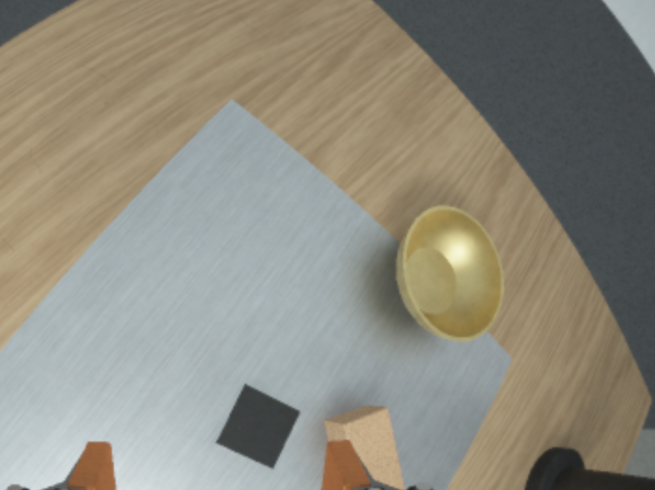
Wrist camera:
how much further back is point [465, 56] compared to the bowl seen at [450, 274]
(in inches) Format: JSON
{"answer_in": 64.9}
From the camera, how far is point [359, 343] (inches)? Format: JSON
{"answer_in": 14.1}
So how far away from us is the box seen at [370, 440] in this picture (inches)? Format: JSON
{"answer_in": 12.1}
Give an estimate of the distance between the bowl seen at [450, 274] and the box seen at [370, 440]. (in inches) Format: JSON
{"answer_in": 6.6}
